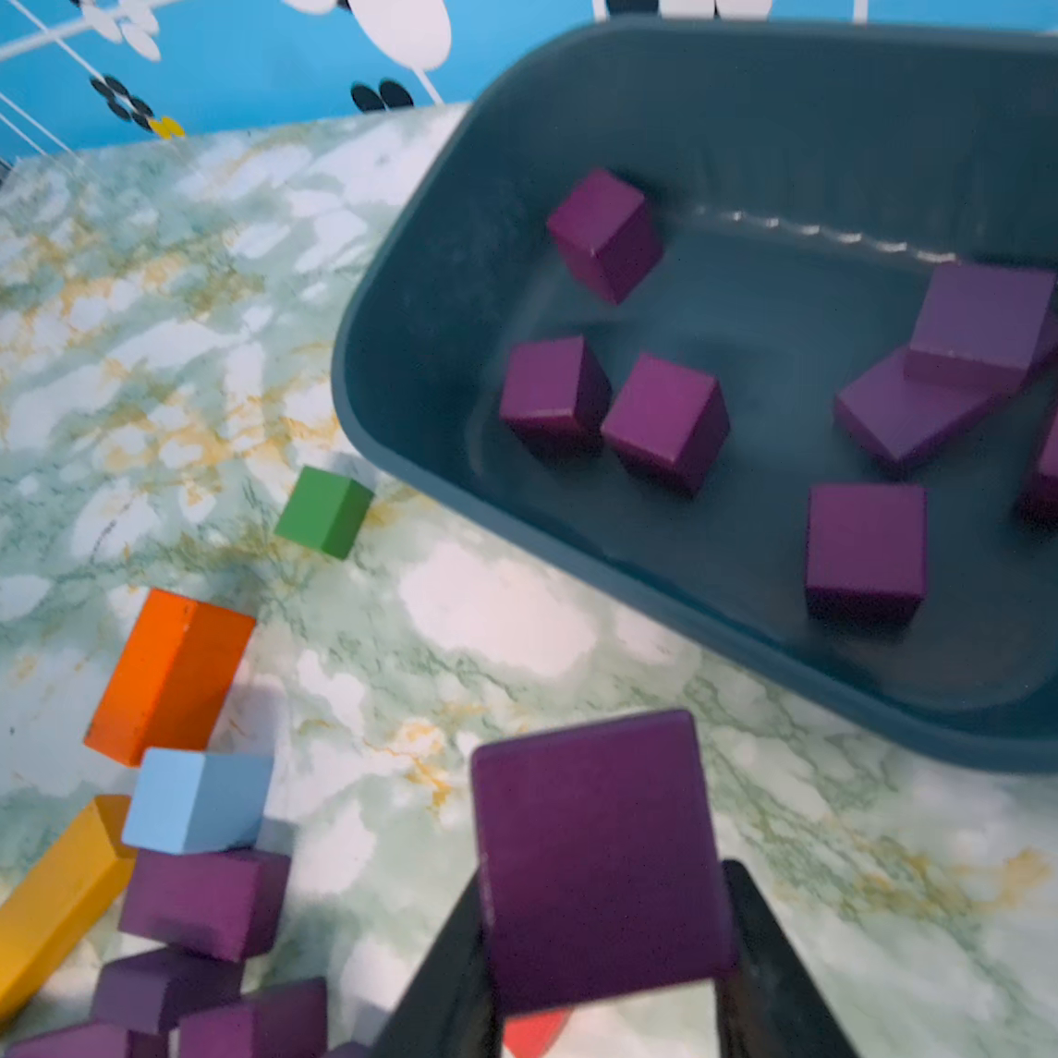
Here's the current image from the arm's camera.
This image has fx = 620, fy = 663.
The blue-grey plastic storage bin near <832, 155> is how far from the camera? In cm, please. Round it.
20
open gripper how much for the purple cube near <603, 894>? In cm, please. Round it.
3
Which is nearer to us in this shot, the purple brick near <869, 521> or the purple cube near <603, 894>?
purple cube
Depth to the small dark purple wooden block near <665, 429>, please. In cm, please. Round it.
19
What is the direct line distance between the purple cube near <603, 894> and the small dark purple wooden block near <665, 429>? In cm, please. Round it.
14
